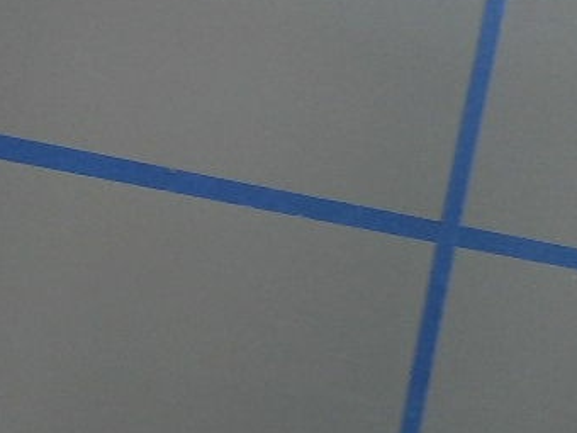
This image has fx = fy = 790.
3D dist the spot at (126, 24) to the spot at (328, 175): 109 millimeters.
range to the spot at (126, 24): 322 millimeters.
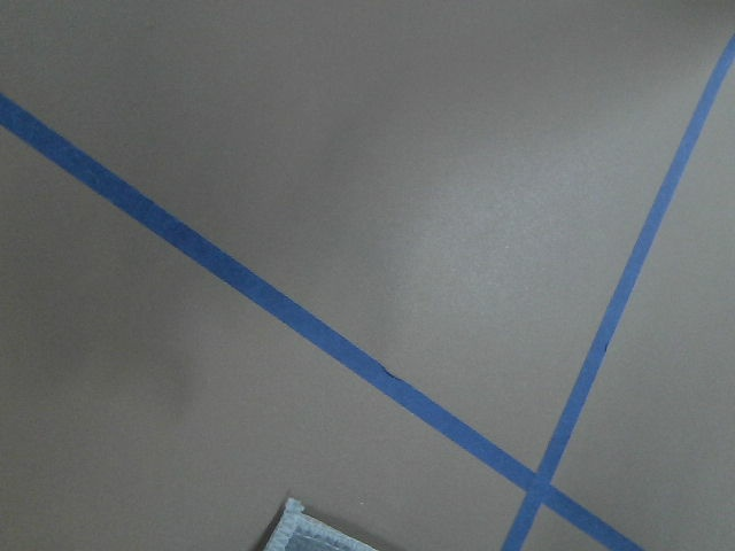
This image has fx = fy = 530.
3D dist the spot at (270, 175) to the spot at (699, 509): 293 millimeters.
range to the spot at (315, 52): 249 millimeters.
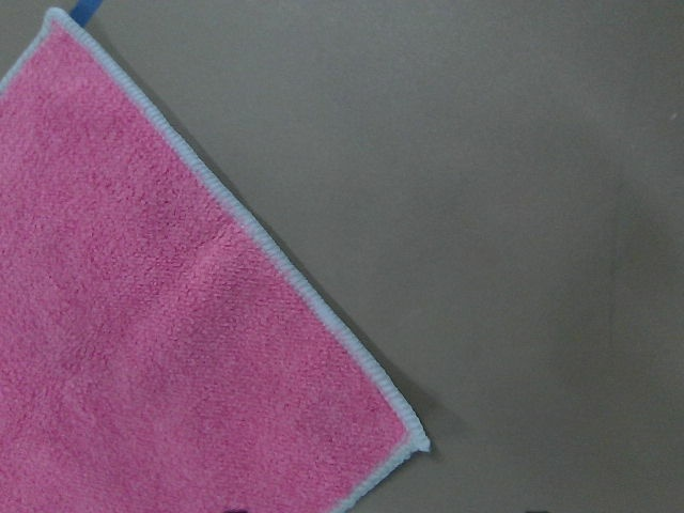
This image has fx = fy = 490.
3D dist the spot at (282, 337) to the spot at (607, 206): 127 millimeters.
range to the spot at (213, 165): 204 millimeters.
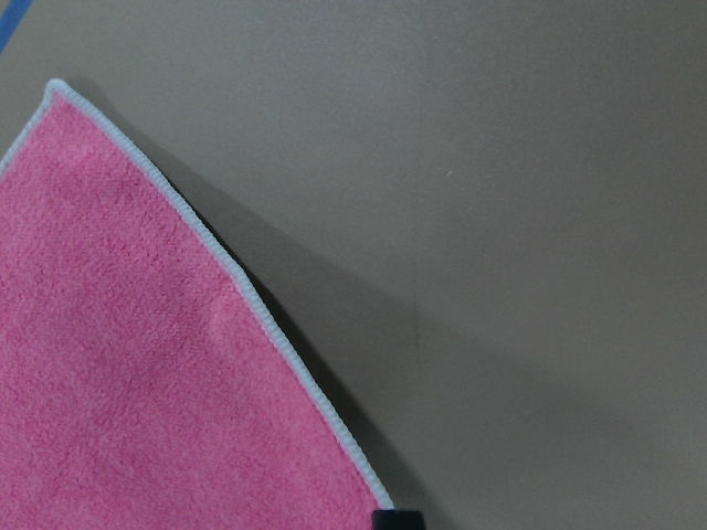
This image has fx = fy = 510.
3D dist the spot at (57, 441) to the spot at (462, 128): 224 millimeters.
range to the spot at (169, 219): 220 millimeters.
